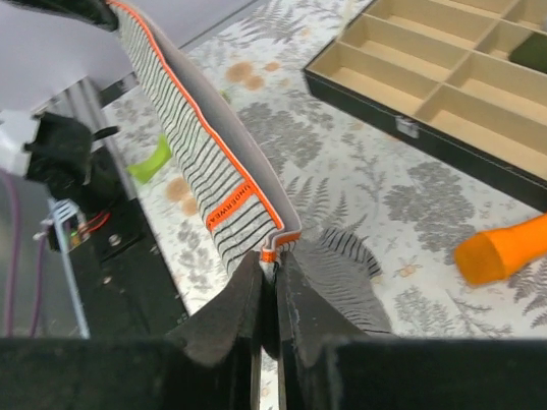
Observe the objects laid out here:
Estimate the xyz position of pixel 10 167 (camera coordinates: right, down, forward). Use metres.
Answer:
(-0.309, -0.044, 0.514)

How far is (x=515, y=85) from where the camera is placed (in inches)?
19.94

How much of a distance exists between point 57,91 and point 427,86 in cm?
66.2

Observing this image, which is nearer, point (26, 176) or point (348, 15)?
point (26, 176)

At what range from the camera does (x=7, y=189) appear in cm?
73.0

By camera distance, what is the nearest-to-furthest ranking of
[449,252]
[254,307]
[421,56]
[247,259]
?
1. [254,307]
2. [247,259]
3. [449,252]
4. [421,56]

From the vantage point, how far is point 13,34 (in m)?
0.718

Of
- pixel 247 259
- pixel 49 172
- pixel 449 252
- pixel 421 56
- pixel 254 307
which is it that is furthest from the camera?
pixel 421 56

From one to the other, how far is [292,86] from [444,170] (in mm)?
255

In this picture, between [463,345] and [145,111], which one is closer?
[463,345]

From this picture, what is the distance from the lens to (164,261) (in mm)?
558

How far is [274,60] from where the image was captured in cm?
68.4

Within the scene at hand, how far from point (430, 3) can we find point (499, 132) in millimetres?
215

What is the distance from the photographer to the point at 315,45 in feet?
2.210

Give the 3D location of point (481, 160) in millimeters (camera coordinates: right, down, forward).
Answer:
(214, -46, 452)

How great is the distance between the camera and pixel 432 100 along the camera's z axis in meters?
0.511

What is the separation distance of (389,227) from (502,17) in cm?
29.9

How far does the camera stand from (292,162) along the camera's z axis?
0.574 meters

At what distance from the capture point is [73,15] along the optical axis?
32.6 centimetres

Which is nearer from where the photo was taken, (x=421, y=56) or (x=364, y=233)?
(x=364, y=233)

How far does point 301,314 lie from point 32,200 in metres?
0.722

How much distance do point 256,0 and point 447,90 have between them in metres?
0.430

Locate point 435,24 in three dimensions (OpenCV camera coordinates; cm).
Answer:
(22.3, -24.9, 60.4)
